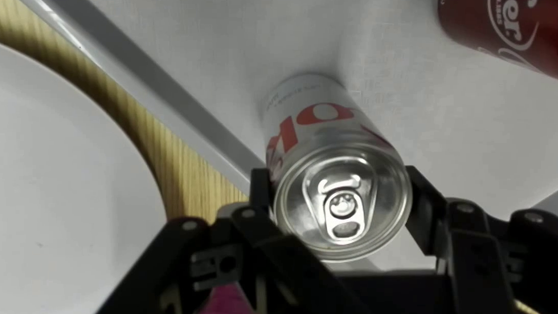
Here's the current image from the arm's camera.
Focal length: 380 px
Q1. What's the distance from my viewpoint to point [551, 152] (cm)? Round it. Reply in plain English.
A1. That's 26 cm.

Q2. How far does point [232, 117] lie from the point of view of this shot (cm)? Round it. Reply in plain English.
A2. It's roughly 24 cm from the lens.

Q3. Find the distance between point [238, 109] and point [275, 56]. Use cm. Round it. Reply in plain English.
A3. ~4 cm

Q4. Need to know the nearer one: point [321, 198] or point [394, 41]. Reply in plain English.
A4. Going with point [321, 198].

Q5. In this picture, how far from the camera is point [238, 109] (cm)? Round it. Reply in plain English.
A5. 24 cm.

